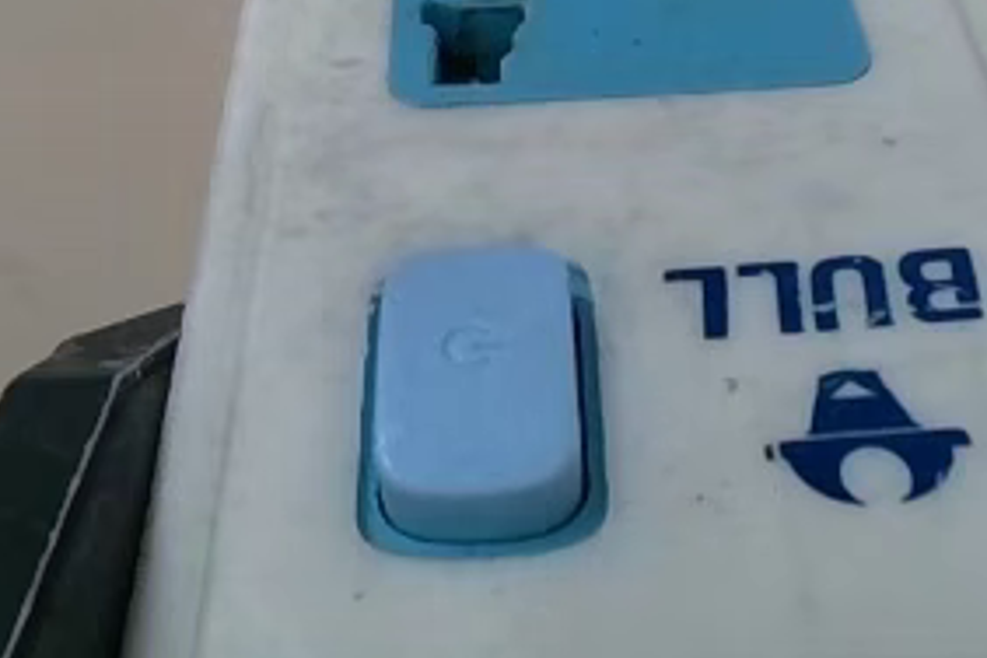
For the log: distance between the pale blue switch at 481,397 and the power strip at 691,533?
0.5 in
